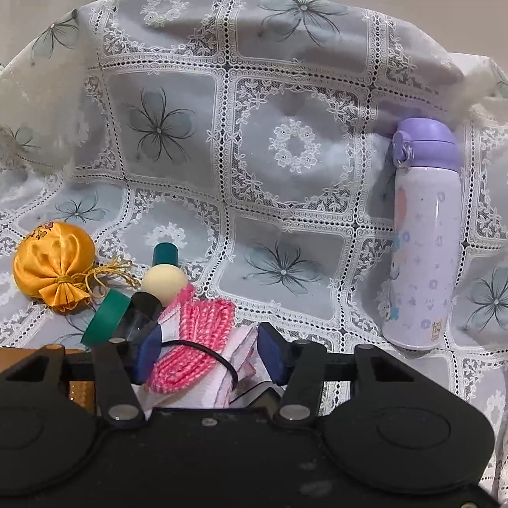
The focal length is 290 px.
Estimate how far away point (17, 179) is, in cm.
35.7
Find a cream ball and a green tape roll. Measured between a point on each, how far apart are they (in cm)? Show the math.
Cream ball: pixel (165, 281), depth ≈ 22.1 cm
Green tape roll: pixel (106, 319), depth ≈ 18.0 cm
Difference in the image plane ≈ 4.0 cm
Depth difference = 22.1 - 18.0 = 4.1 cm
Straight-line distance = √(difference in the image plane² + depth difference²) = √(4.0² + 4.1²) = 5.7 cm
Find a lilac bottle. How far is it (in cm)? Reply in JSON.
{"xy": [426, 242], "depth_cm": 18.0}
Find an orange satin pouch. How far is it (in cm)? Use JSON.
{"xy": [55, 270], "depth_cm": 21.4}
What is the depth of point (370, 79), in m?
0.176
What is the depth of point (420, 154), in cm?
17.2
